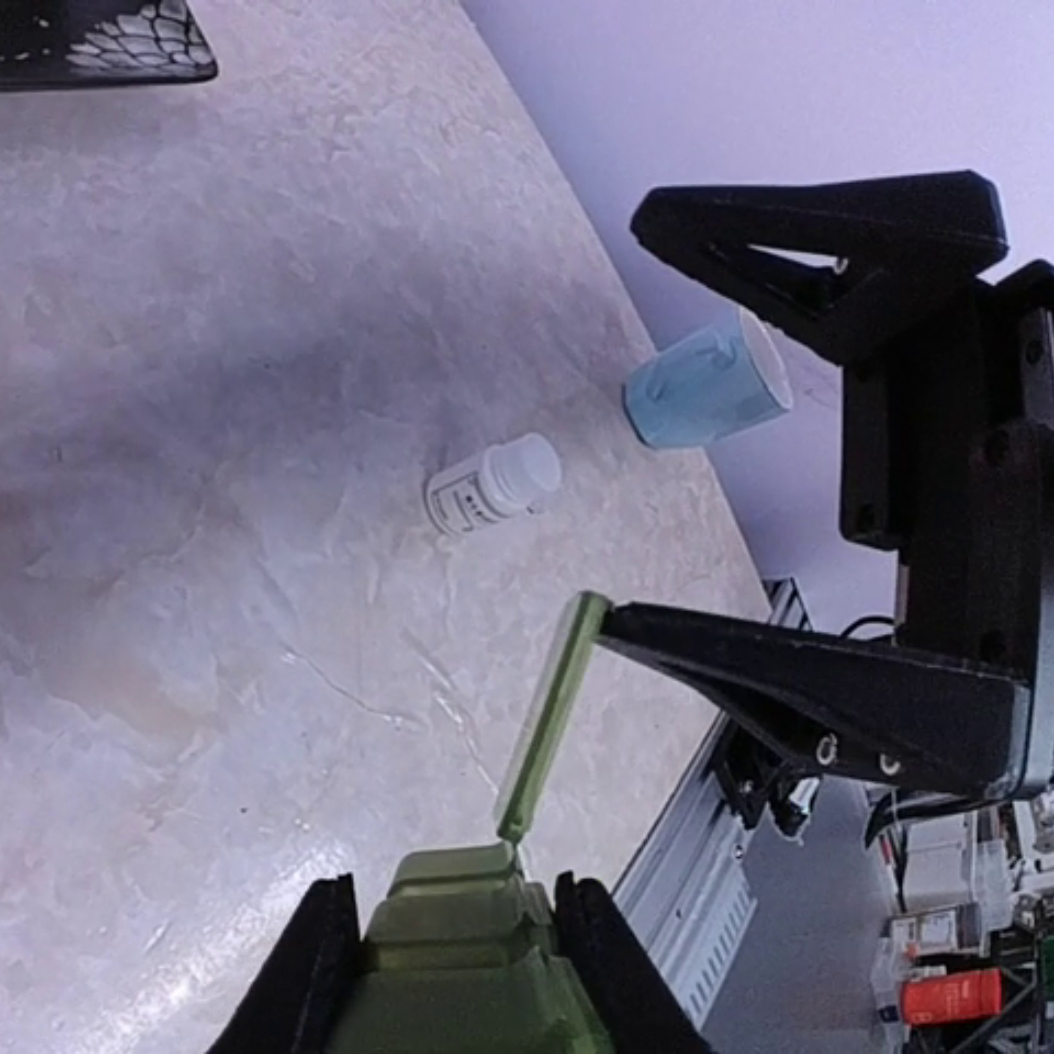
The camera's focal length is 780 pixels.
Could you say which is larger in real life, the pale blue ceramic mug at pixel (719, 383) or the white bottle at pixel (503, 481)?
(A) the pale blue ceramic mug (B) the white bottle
A
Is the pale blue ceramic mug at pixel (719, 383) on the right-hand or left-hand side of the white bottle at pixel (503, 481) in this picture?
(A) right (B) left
A
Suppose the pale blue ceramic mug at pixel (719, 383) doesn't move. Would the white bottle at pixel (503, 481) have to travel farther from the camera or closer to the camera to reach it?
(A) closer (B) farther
B
